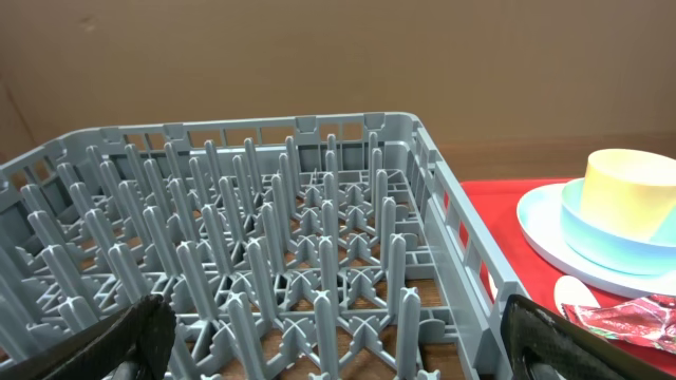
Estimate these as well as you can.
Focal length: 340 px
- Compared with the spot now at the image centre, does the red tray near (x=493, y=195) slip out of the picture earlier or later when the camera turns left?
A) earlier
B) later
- A
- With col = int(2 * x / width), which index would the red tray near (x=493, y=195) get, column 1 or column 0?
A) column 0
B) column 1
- B
